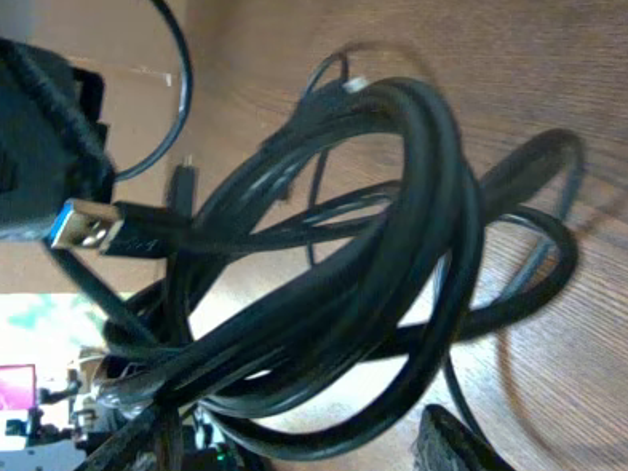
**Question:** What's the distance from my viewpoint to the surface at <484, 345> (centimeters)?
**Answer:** 26.1 centimeters

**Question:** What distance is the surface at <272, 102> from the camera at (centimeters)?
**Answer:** 49.2 centimeters

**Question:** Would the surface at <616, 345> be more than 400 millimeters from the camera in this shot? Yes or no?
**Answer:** no

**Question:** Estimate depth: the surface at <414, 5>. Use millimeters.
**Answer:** 319 millimeters

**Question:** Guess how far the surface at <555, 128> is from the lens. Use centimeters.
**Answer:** 23.1 centimeters

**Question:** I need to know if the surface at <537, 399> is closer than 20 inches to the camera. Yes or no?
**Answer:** yes

